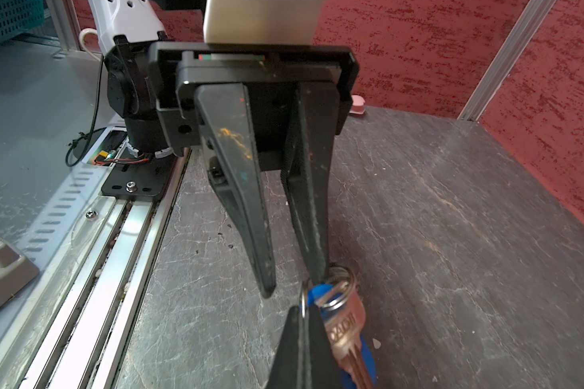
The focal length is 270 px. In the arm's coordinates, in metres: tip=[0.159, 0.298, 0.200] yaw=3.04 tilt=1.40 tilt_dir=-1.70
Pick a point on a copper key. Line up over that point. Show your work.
Copper key: at (347, 330)
Going straight down, the gripper lands: below the image
Error right in the image: about 0.020 m
Error up in the image: about 0.003 m
Image right, in the arm's axes = (cos(yaw), sin(yaw)) = (cos(3.04), sin(3.04)) = (-0.995, 0.101)
Image up, in the arm's axes = (-sin(yaw), cos(yaw)) = (-0.101, -0.995)
Move = error right * image right + error up * image up = 0.020 * (-0.995, 0.101) + 0.003 * (-0.101, -0.995) = (-0.020, -0.001) m
Target = tip + move = (0.159, 0.298) + (-0.020, -0.001) = (0.139, 0.297) m
Length of the move = sqrt((-0.020)^2 + (-0.001)^2) = 0.02002 m
Lined up before moving (within 0.02 m)? 0.02002 >= 0.02, so no
